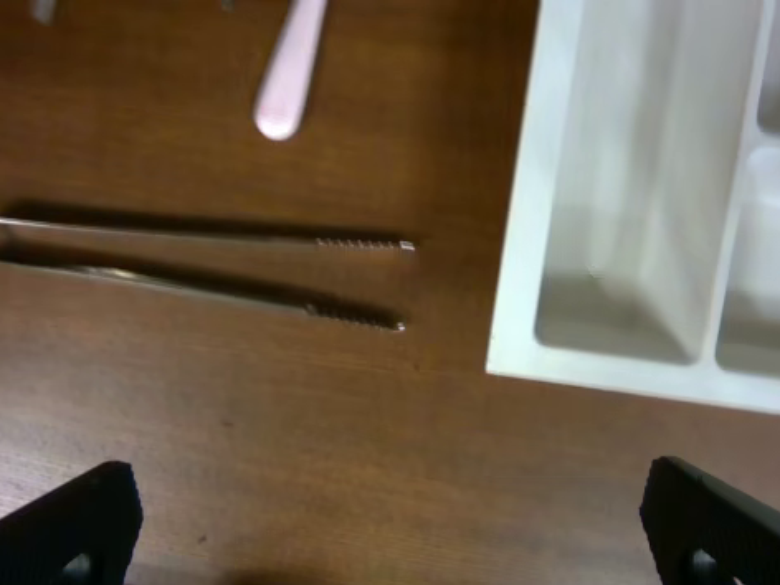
the pale pink plastic knife located at x=285, y=85 distance from fingertips ... 23 cm
